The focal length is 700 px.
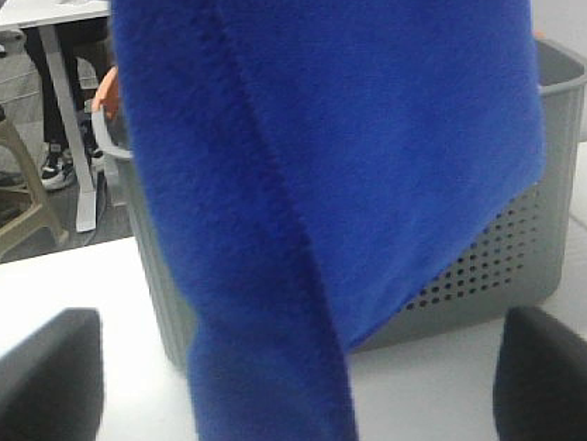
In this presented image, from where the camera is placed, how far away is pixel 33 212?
7.349 feet

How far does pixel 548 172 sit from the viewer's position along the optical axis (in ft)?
1.58

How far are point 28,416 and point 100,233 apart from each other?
89.43 inches

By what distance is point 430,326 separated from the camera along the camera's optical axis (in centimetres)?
52.9

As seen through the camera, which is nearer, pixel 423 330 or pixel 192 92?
pixel 192 92

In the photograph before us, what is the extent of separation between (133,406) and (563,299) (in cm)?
33.3

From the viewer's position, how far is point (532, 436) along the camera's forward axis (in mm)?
107

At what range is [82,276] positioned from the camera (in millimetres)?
670

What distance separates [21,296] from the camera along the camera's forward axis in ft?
2.15

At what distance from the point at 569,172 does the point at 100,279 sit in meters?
0.42

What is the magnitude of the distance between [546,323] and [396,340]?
42.6cm

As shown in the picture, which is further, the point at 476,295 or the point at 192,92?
the point at 476,295

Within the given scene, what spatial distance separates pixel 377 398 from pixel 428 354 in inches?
2.22

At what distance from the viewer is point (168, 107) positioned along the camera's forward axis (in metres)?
0.12

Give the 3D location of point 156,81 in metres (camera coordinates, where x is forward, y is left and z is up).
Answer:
(0.118, 0.023, 0.024)

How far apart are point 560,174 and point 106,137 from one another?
310 mm

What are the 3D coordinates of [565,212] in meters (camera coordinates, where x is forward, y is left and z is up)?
(0.508, -0.195, 0.006)

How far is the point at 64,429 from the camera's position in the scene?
0.10 meters

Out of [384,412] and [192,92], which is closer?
[192,92]

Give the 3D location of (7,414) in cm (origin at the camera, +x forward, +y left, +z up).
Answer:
(8.6, 3.4, -2.3)

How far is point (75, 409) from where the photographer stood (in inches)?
4.22
